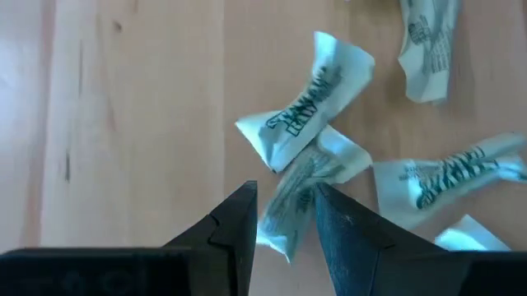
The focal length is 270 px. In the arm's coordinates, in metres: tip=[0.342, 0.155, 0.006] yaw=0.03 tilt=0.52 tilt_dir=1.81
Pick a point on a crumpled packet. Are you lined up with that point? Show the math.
Crumpled packet: pixel (280, 226)
Going straight down, the gripper lands at: (290, 197)
Gap right in the picture ~ -0.004 m
Gap up in the picture ~ -0.013 m
Picture right, in the arm's axes = (cos(yaw), sin(yaw)) = (cos(0.03), sin(0.03)) = (1.000, 0.030)
Picture up, in the arm's axes = (-sin(yaw), cos(yaw)) = (-0.030, 1.000)
Move = gap right * picture right + gap up * picture up = -0.004 * (1.000, 0.030) + (-0.013) * (-0.030, 1.000) = (-0.004, -0.013) m
New position = tip + move = (0.342, 0.155) + (-0.004, -0.013) = (0.338, 0.142) m
Length of the move = sqrt((-0.004)**2 + (-0.013)**2) = 0.014 m
Lined up (within 0.02 m)? 0.014 < 0.02, so yes
